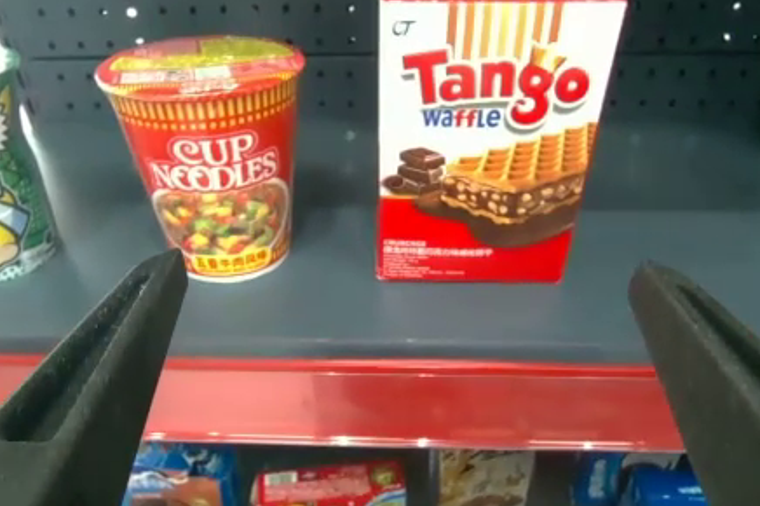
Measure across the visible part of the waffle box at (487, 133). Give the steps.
Real size ≈ 9.5 cm
Edges: (379, 133), (596, 134)
Size in pixels = √((596 − 379)² + (134 − 133)²) = 217 px
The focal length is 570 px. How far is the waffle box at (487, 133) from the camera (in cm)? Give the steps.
Depth = focal length × real size ÷ size in pixels = 570 × 9.5 ÷ 217 = 25.0 cm
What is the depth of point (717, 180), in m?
0.398
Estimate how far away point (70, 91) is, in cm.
50.8
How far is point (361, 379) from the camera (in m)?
0.260
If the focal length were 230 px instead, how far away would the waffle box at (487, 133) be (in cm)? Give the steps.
Depth = focal length × real size ÷ size in pixels = 230 × 9.5 ÷ 217 = 10.1 cm
